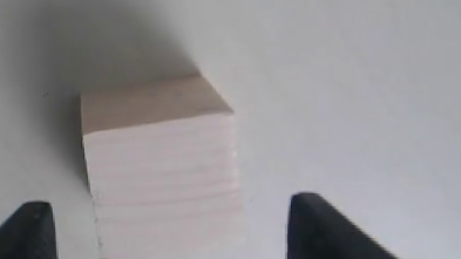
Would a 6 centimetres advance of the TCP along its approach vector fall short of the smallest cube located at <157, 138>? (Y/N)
N
